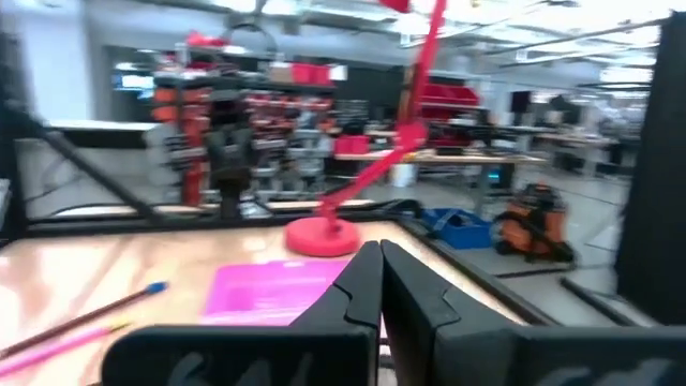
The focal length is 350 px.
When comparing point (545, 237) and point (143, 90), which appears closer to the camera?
point (545, 237)

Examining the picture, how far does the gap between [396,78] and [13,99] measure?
4.436 m

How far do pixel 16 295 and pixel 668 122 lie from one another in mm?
2779

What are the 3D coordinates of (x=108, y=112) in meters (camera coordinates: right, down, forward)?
(-2.961, -1.032, 4.301)

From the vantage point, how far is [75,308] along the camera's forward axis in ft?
1.395

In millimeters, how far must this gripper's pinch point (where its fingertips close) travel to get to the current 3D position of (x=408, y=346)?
40

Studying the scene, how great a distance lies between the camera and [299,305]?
0.455 meters

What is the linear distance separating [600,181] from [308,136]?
198.98 inches

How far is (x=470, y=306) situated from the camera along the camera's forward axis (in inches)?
2.49

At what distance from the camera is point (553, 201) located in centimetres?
253.7

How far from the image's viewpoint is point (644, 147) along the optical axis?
2.109 m

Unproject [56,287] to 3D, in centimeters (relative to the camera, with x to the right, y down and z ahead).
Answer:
(-39.4, 12.8, 46.7)

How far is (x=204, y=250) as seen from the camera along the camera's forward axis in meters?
0.609

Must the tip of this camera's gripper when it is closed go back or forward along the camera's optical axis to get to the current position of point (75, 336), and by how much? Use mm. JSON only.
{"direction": "forward", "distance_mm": 268}

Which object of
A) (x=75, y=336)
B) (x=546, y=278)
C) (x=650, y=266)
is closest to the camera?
(x=75, y=336)

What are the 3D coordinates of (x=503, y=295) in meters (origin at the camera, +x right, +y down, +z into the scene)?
(0.228, 0.146, 0.497)

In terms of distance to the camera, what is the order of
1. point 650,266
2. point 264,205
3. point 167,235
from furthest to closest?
point 650,266 → point 264,205 → point 167,235

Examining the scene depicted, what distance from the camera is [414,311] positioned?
0.066 m

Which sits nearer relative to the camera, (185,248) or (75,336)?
(75,336)

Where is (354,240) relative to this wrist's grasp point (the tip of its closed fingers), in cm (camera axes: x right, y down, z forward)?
(0.7, 6.6, 52.5)

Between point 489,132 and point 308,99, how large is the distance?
2.165 metres

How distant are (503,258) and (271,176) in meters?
1.828

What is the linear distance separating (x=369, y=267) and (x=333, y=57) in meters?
5.185

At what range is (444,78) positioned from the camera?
16.248 ft

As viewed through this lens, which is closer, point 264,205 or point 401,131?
point 401,131

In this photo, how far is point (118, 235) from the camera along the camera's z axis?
0.650 metres

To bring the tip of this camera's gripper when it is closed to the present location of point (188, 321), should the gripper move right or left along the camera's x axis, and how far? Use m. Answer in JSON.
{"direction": "left", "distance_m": 0.199}
